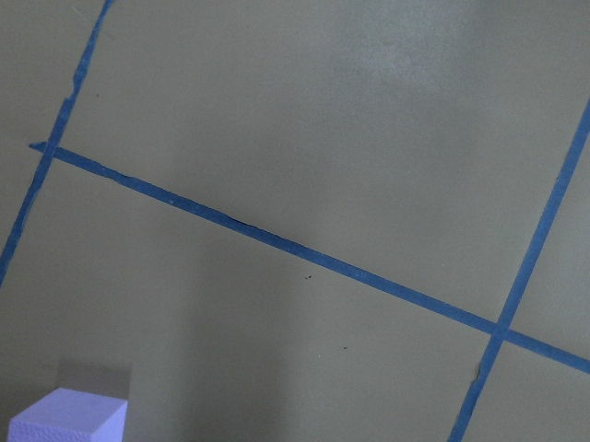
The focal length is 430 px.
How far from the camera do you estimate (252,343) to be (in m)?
0.351

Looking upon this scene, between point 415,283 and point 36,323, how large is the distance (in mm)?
318

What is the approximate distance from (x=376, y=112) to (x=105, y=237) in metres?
0.247

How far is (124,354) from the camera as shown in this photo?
1.165 feet

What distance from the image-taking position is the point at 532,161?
34.4cm

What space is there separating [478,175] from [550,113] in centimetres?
7.6

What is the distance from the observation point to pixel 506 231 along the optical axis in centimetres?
34.4

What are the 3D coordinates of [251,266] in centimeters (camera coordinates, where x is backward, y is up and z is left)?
(-35.2, -3.9, 3.7)

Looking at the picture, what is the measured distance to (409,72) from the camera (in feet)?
1.141

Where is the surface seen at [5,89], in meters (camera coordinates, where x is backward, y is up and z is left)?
(-0.360, 0.110, 0.247)

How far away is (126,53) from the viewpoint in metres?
0.356

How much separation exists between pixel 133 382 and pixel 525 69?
0.412 metres

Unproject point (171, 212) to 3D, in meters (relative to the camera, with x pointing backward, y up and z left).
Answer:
(-0.354, 0.006, 0.103)

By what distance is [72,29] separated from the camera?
35.8 centimetres

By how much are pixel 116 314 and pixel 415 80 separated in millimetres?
313

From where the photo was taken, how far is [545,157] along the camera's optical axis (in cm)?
34.3

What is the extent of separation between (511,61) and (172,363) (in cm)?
37.1

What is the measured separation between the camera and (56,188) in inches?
14.09
